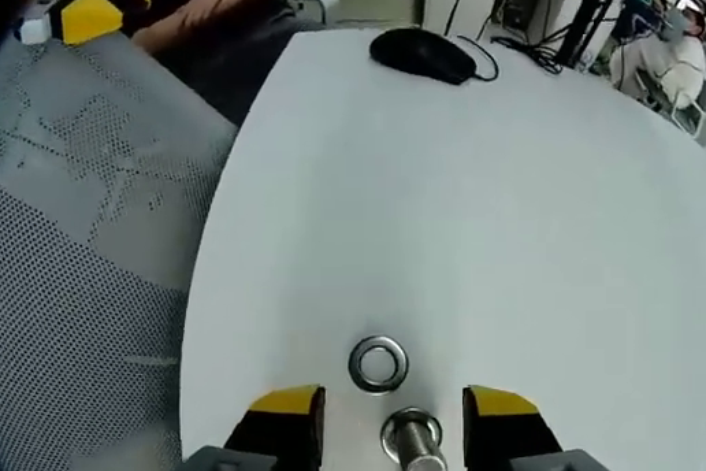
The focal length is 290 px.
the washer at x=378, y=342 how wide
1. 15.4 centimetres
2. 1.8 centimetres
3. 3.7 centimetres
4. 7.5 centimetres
3

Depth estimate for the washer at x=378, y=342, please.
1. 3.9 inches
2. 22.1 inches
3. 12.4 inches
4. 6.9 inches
4

